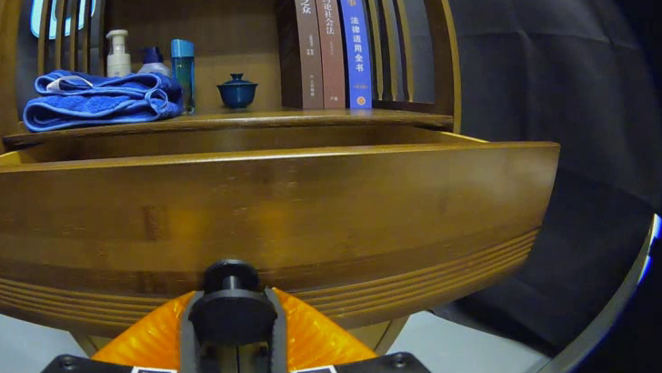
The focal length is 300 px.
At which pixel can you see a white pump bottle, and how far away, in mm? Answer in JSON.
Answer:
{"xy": [116, 53], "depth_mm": 356}

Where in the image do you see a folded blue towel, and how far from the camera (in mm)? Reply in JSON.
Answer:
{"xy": [101, 100], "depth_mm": 230}

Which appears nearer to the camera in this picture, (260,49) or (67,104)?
(67,104)

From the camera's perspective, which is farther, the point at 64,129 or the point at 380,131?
the point at 380,131

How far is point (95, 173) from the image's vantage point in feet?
0.331

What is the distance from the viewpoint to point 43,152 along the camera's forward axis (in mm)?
213

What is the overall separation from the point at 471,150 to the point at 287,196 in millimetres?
114

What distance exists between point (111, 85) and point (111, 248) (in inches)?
10.42

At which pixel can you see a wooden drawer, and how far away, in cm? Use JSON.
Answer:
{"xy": [231, 223], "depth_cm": 13.0}

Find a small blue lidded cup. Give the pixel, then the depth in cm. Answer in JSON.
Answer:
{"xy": [236, 91], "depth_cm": 46.1}

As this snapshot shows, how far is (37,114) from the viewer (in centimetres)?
19.3

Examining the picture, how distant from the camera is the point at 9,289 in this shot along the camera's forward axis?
3.61 inches

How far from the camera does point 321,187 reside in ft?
0.459

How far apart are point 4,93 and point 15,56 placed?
0.059 m

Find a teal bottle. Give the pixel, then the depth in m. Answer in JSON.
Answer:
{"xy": [183, 70], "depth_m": 0.403}

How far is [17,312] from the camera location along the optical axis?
0.094m

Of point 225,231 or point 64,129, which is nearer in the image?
point 225,231

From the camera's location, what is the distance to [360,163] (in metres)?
0.143

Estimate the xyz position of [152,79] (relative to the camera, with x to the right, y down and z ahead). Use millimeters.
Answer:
(-195, -142, 272)

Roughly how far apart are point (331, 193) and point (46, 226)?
147mm

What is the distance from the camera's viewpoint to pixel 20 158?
0.179 metres

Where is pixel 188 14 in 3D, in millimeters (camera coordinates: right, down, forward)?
(-268, -421, 473)
